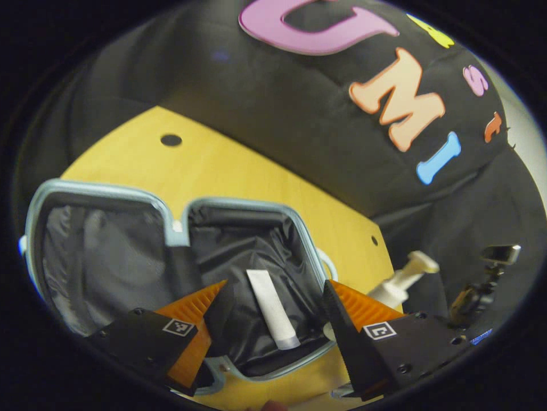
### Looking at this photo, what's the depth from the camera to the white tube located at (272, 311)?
approximately 23.2 centimeters

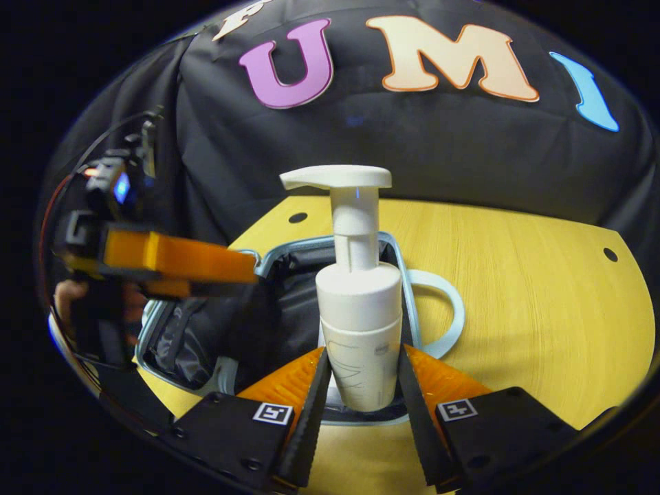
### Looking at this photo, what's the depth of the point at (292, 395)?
approximately 7.9 centimeters

